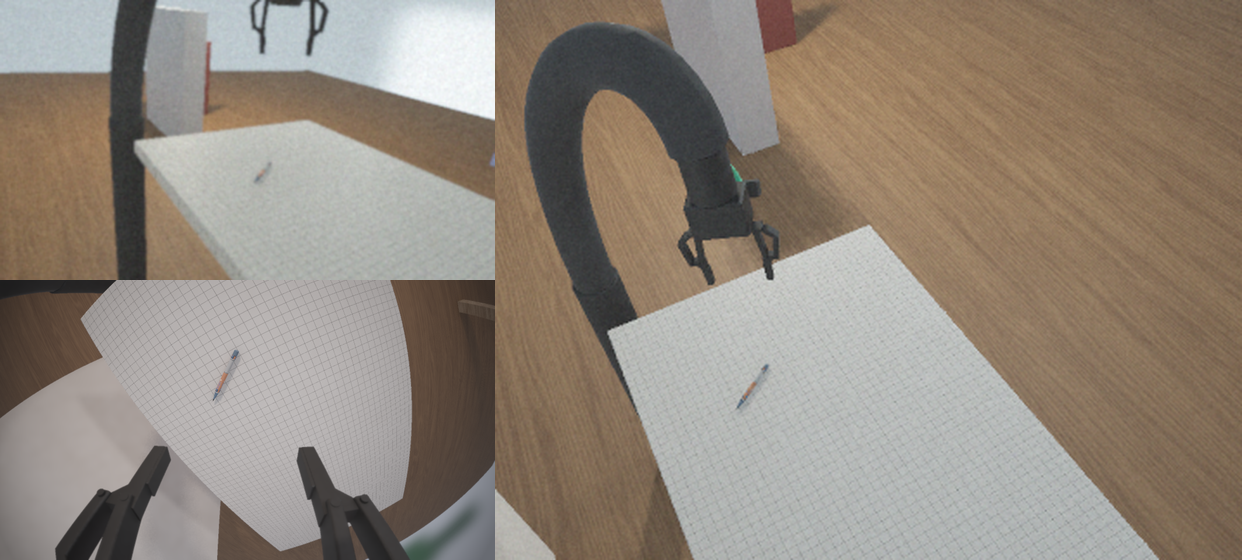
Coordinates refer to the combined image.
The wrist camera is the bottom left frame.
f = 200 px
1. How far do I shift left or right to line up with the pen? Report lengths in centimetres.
3 centimetres to the left
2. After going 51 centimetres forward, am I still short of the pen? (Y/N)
N
